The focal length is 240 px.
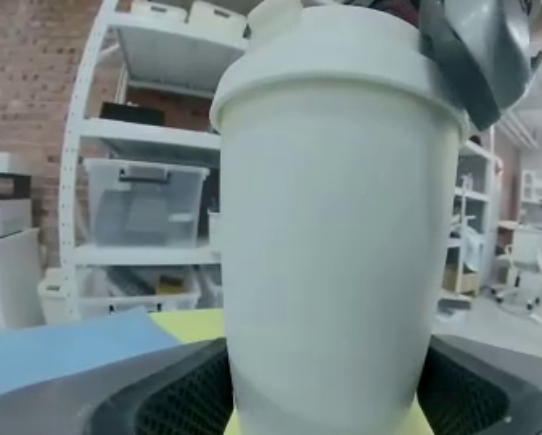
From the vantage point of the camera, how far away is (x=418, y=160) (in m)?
0.057

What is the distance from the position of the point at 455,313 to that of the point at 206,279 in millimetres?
1861

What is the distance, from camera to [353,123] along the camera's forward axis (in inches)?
2.18

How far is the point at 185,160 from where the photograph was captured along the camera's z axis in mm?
1175

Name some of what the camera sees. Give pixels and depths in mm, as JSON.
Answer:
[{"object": "white bottle", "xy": [332, 277], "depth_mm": 61}]

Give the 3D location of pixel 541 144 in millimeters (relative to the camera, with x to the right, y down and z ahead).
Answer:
(4936, -1448, 2737)

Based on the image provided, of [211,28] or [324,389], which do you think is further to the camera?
[211,28]

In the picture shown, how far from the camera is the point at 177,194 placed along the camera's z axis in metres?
0.868

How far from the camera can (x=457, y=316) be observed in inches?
58.30

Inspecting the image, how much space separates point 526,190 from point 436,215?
5164 millimetres

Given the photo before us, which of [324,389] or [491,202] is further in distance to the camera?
[491,202]

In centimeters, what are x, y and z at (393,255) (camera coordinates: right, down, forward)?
(3.3, 1.0, 5.9)

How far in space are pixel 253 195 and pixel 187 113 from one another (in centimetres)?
160.3

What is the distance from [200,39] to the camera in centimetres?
84.0

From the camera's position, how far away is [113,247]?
834mm

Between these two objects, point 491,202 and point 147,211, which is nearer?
point 147,211

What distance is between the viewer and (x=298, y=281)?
0.065m
